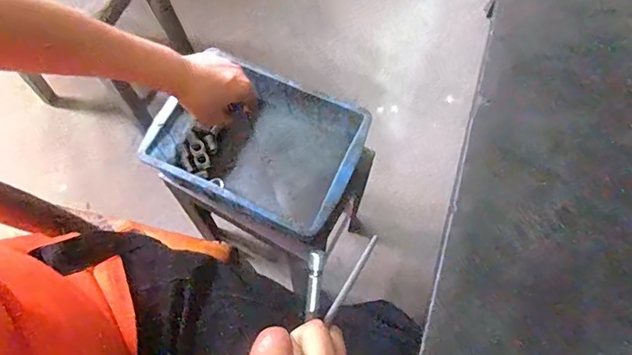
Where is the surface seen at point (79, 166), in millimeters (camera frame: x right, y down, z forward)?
(-533, -24, 1029)

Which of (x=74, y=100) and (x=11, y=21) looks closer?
(x=11, y=21)

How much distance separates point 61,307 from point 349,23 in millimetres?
1089

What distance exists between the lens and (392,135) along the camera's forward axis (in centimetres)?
103.8

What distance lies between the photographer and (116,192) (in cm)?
101.7

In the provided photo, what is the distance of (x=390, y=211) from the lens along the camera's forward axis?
0.949 m

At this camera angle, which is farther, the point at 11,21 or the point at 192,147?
the point at 192,147

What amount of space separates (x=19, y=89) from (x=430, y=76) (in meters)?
0.945

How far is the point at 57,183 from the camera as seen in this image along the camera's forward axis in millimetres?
1003

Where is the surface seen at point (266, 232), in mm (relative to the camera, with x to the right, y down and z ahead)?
(-65, 72, 598)

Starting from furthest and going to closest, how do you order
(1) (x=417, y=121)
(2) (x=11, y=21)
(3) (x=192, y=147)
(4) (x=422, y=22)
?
(4) (x=422, y=22)
(1) (x=417, y=121)
(3) (x=192, y=147)
(2) (x=11, y=21)

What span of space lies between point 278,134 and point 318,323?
36.0cm

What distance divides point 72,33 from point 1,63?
0.196ft

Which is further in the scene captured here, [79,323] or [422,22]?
[422,22]

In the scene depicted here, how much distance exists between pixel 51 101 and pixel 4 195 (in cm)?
65.8

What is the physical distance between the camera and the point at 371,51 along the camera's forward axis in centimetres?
118.2

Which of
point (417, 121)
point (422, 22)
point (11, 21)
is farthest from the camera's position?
point (422, 22)

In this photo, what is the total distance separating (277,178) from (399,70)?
1.999 feet

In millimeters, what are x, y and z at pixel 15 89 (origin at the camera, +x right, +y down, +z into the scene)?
(-682, -200, 1039)

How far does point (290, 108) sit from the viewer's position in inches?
25.25

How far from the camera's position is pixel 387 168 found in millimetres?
1005

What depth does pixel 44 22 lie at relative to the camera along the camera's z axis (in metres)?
0.360

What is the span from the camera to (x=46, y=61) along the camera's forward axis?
0.389 meters
